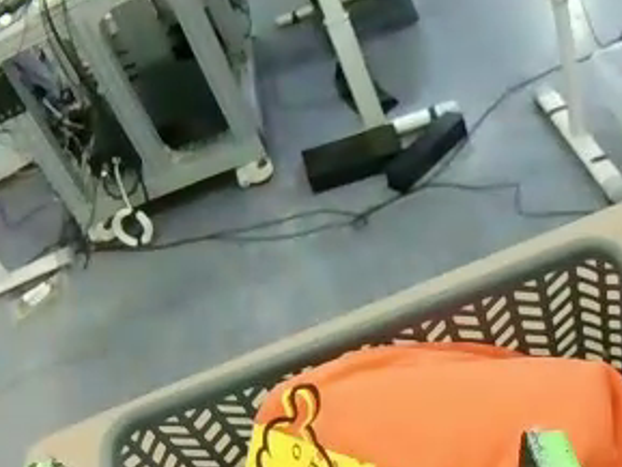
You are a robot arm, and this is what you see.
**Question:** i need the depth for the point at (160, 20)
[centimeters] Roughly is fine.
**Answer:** about 244cm

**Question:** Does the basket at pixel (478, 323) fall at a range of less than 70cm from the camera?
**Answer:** yes

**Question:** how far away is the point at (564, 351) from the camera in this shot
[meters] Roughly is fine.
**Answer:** about 0.44m

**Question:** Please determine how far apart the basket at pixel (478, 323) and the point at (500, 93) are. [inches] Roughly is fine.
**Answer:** about 75in

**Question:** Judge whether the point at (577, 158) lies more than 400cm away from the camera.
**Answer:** no

